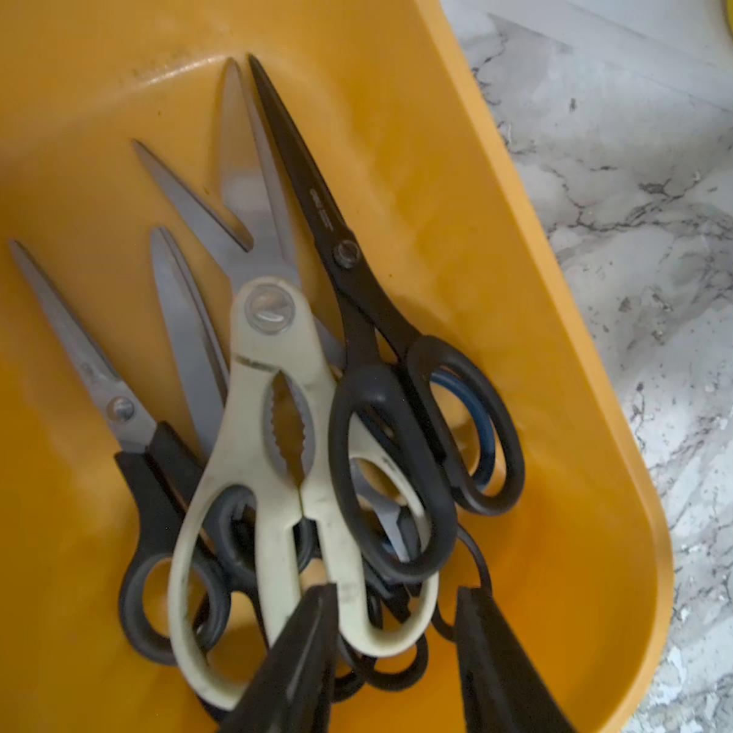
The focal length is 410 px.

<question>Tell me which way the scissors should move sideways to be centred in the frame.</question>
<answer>Right</answer>
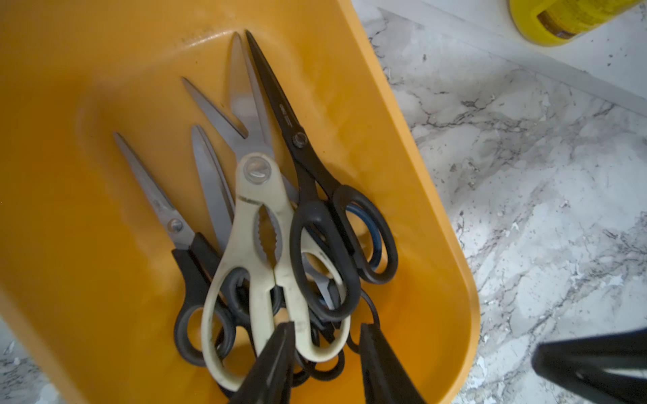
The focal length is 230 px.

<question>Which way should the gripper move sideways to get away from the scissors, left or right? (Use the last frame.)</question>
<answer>Right</answer>
